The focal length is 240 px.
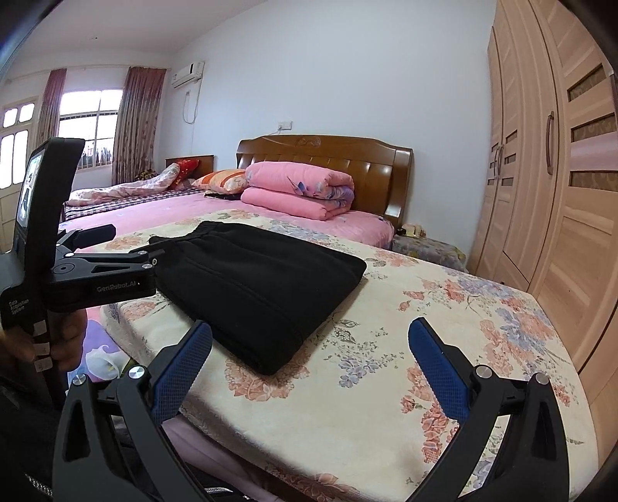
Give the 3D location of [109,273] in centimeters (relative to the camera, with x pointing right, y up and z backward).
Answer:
(-12.5, -1.1, -11.1)

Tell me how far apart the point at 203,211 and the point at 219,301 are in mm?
1225

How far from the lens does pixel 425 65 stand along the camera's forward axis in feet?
4.311

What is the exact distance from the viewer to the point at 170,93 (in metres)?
2.963

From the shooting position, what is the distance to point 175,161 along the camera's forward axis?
313.6cm

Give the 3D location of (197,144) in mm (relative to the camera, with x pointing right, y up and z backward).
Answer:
(-1585, 1586, -2858)

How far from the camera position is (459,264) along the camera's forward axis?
1.310m

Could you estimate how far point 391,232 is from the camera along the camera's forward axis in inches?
60.66

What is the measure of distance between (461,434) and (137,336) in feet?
1.132

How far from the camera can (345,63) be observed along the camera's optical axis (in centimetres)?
163.2

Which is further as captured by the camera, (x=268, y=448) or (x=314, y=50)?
(x=314, y=50)

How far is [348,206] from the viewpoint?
5.675 ft

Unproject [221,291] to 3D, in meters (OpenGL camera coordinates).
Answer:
(-0.104, -0.042, -0.269)

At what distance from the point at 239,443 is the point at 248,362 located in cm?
8.9

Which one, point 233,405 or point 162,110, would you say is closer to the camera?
point 233,405

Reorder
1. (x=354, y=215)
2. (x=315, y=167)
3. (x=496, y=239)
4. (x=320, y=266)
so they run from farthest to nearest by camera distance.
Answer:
(x=354, y=215) > (x=315, y=167) > (x=496, y=239) > (x=320, y=266)

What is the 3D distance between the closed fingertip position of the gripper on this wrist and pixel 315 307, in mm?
166

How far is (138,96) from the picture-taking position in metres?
2.608

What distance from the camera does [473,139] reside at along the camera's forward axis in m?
1.334

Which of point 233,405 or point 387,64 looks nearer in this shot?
point 233,405

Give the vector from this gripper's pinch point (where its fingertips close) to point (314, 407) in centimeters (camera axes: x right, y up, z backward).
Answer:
(0.4, -10.7, -6.6)

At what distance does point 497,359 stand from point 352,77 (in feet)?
7.316

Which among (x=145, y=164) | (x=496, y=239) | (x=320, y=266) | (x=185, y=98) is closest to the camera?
(x=320, y=266)

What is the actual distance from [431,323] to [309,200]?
1180 mm

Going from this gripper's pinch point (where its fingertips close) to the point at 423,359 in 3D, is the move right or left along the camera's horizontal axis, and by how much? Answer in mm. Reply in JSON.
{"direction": "right", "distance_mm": 50}

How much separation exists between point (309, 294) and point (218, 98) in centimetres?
323.4

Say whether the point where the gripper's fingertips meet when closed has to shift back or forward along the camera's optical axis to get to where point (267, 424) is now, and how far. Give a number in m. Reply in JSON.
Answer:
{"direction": "forward", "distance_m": 0.041}
